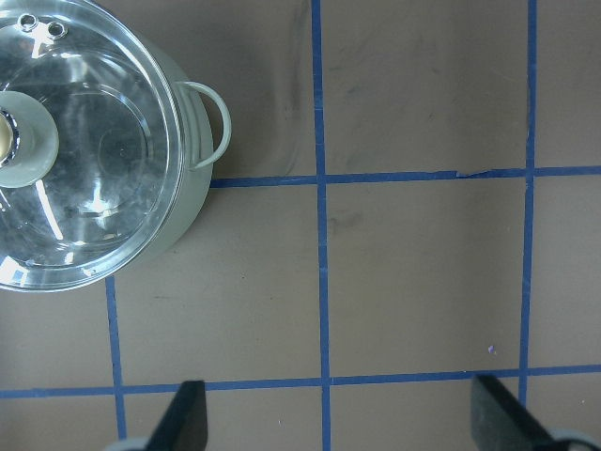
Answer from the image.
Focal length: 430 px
estimated depth of the lid located at (84, 161)	37.5 cm.
lens-to-pixel (88, 177) distance	37.5 cm.
pixel (82, 251) depth	37.0 cm.
measured depth of pixel (234, 280)	49.2 cm.
pixel (234, 280) → the lid located at (84, 161) length	19.9 cm.
closer to viewer pixel (148, 69) vs pixel (316, 69)	Pixel (148, 69).
